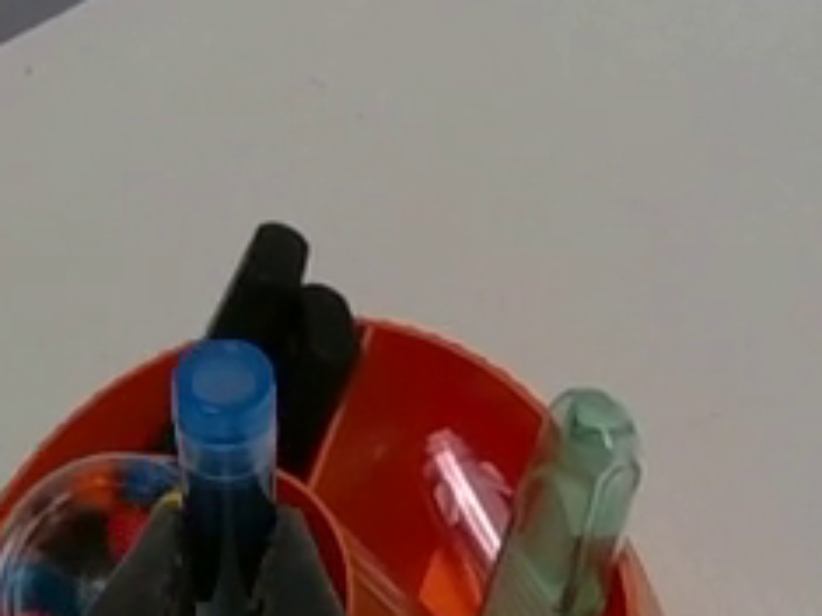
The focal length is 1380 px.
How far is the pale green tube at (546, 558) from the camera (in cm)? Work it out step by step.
Physical span ≈ 2.0 cm
Endpoints: (503, 545), (607, 577)
Apparent span = √((607 - 503)² + (577 - 545)²) = 109 px
Depth = focal length × physical span / apparent span = 1380 × 2.0 / 109 = 25.3 cm
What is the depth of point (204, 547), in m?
0.140
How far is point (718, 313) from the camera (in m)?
0.363
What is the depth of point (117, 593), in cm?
11.8
